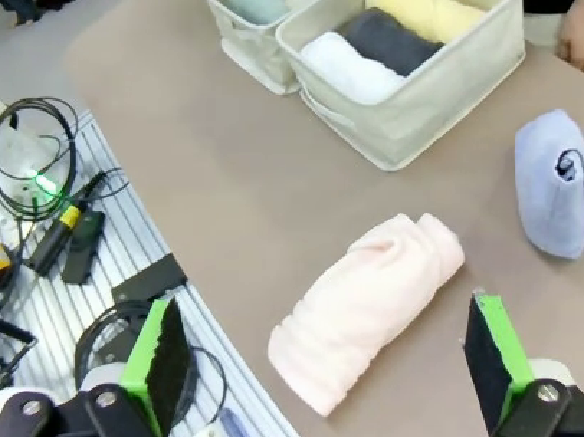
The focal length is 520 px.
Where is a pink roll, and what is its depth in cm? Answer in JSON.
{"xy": [367, 298], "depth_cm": 50.6}
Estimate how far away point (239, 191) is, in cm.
72.4
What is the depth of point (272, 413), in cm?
66.8
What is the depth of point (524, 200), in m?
0.54
